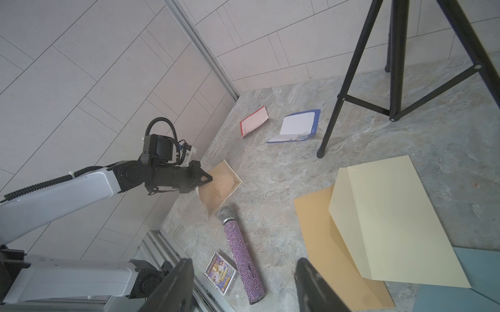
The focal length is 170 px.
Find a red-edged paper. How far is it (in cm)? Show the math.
Location: (257, 118)
Edges: (241, 130), (266, 112)
Size in the image = √((266 − 241)² + (130 − 112)²) = 31 px
Real size ≈ 12.5 cm
Depth = focal length × real size ÷ size in the image = 170 × 12.5 ÷ 31 = 68.5 cm
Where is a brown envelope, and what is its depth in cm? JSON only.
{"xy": [363, 294], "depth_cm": 30.1}
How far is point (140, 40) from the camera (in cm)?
63.2
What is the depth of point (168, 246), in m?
0.644
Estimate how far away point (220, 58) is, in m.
0.787
